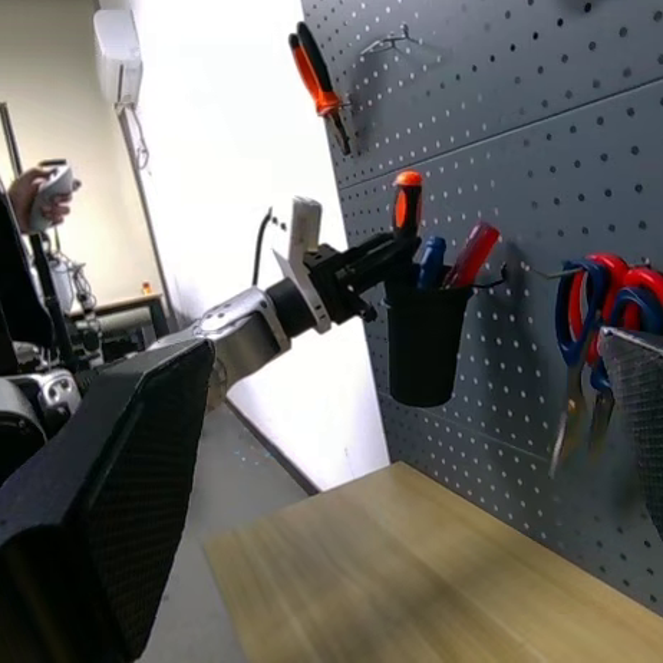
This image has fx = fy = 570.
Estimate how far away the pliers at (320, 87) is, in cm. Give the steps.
Actual span ≈ 15.4 cm
Edges: (297, 32), (349, 154)
Span in the image = √((349 − 297)² + (154 − 32)²) = 133 px
Depth = focal length × actual span / span in the image = 570 × 15.4 / 133 = 66.0 cm
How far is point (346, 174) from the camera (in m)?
0.724
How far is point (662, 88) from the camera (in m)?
0.325
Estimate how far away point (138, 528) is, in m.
0.070
